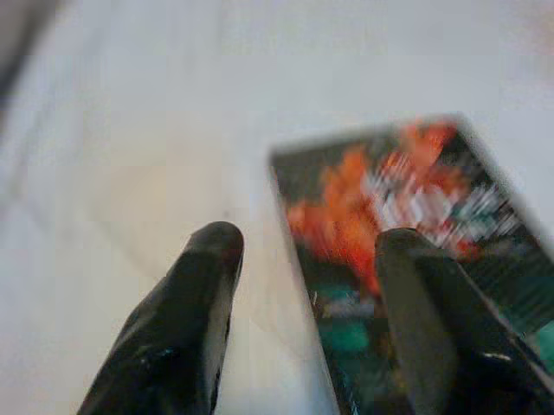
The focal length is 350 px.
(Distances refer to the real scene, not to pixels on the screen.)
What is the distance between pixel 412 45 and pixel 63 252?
30.4 cm

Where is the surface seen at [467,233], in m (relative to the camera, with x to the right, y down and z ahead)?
(0.099, 0.013, 0.186)

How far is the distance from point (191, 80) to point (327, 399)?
8.81 inches

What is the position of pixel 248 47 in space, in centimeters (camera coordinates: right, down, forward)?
(-2.6, -13.1, 28.9)

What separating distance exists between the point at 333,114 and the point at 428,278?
7.29 inches

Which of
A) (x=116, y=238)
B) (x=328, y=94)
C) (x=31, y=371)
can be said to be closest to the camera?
(x=31, y=371)

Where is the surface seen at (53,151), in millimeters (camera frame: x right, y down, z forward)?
(-138, -34, 215)

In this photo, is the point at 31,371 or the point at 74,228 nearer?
the point at 31,371

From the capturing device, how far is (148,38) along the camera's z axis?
0.960ft

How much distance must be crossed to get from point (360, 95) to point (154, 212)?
16.3 cm

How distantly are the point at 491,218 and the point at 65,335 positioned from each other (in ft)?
0.71

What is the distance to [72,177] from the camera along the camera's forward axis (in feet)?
0.67

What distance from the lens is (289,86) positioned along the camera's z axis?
10.21 inches

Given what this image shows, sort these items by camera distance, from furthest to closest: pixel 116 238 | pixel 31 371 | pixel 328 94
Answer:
pixel 328 94 → pixel 116 238 → pixel 31 371

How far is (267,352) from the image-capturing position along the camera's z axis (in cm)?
15.0

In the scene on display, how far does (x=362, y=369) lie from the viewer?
14.8 centimetres

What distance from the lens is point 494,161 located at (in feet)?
0.71

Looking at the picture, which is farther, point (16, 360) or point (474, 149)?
point (474, 149)

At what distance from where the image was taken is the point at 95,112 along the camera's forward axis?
23.7 centimetres

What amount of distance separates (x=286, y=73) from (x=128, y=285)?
0.624 ft

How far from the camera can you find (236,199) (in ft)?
0.64

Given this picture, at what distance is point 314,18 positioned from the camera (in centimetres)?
32.3

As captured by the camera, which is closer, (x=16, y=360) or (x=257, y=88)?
(x=16, y=360)
